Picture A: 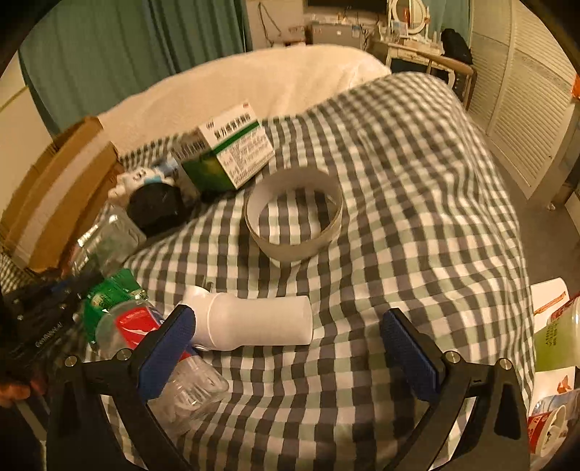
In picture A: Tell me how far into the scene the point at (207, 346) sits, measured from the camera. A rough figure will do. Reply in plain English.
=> Measured from the camera, the point at (207, 346) is 0.13 m away.
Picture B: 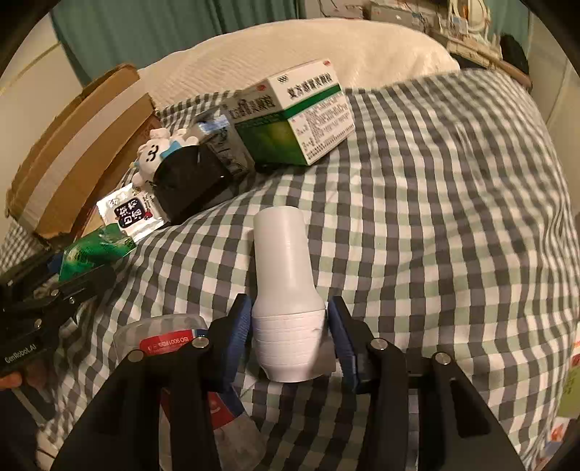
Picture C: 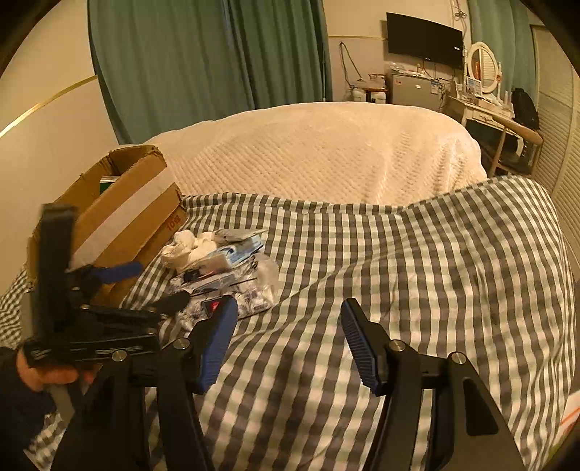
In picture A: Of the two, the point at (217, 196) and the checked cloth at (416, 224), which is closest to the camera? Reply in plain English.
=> The point at (217, 196) and the checked cloth at (416, 224) differ in depth, and the closer of them is the checked cloth at (416, 224).
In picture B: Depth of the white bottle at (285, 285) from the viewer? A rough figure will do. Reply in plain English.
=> The camera is separated from the white bottle at (285, 285) by 0.11 m.
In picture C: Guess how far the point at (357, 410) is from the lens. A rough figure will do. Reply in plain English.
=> The depth of the point at (357, 410) is 0.13 m.
